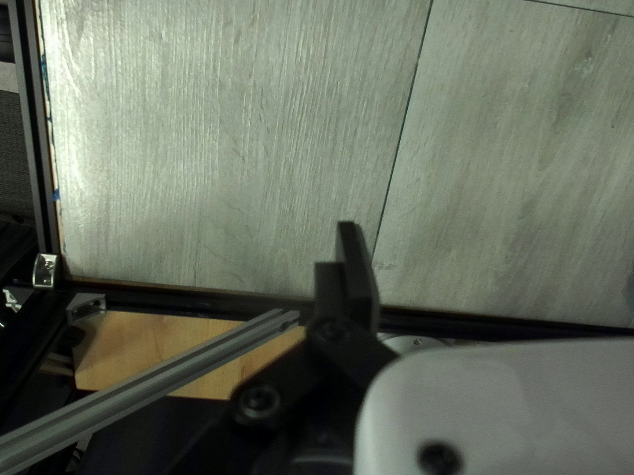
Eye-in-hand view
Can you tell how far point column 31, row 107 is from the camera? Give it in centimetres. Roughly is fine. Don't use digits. forty centimetres
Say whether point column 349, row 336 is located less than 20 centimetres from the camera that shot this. yes
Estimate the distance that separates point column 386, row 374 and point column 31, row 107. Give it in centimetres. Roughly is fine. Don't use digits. forty-three centimetres
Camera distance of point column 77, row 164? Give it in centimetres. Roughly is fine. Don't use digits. forty-two centimetres
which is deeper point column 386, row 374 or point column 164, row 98 point column 164, row 98
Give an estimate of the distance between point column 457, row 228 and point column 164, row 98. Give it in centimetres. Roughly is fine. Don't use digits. thirty centimetres
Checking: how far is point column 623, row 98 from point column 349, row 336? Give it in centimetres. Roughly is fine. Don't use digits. forty-four centimetres
